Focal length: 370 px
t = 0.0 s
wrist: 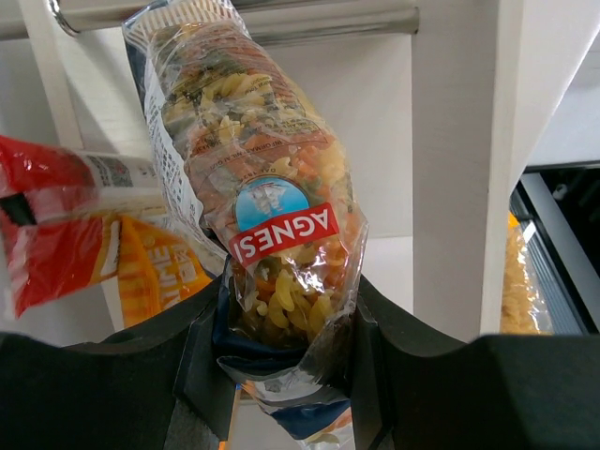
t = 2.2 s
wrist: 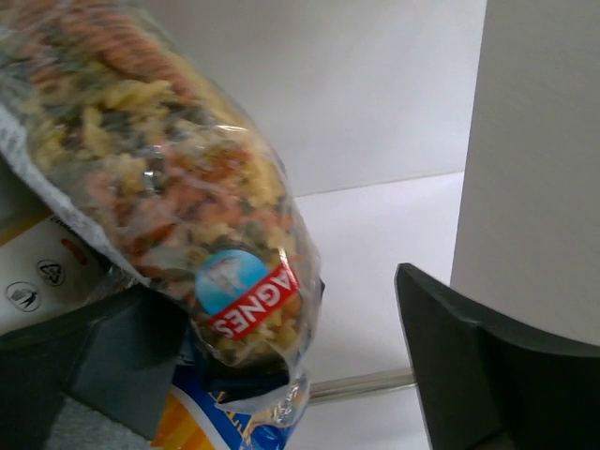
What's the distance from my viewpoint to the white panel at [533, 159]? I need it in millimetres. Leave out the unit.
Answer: 236
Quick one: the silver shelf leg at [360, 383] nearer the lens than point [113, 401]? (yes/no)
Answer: No
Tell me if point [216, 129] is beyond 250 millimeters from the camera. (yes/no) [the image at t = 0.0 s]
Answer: No
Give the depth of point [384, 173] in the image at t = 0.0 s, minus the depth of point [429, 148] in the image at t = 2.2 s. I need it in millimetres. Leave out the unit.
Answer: 85
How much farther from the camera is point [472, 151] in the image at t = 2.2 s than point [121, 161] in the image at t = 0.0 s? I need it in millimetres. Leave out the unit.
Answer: 72
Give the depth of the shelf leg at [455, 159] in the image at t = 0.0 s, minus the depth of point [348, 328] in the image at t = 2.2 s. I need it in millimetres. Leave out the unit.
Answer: -207
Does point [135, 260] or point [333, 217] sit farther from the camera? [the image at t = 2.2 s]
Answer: point [333, 217]
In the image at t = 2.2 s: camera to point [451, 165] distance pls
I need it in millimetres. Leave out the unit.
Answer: 549
